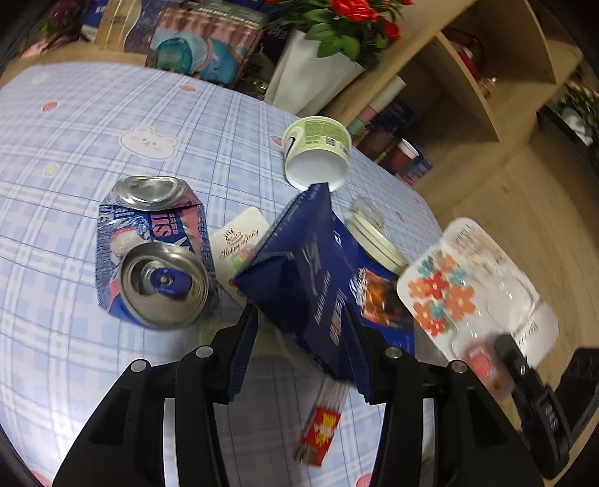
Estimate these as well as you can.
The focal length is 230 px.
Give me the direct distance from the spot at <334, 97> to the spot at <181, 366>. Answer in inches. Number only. 22.3
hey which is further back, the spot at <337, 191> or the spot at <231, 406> spot at <337, 191>
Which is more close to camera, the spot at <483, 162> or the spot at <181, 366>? spot at <181, 366>
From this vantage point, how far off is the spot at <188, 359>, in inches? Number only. 2.8
